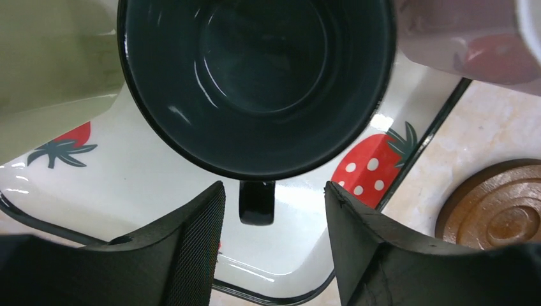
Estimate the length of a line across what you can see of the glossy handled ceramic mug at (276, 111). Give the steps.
True size ~ 8.0 cm
Edges: (141, 111), (374, 111)
Apparent size = 374 - 141 = 233 px
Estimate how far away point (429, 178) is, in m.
0.206
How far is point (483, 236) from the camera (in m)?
0.215
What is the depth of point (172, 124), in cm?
10.1
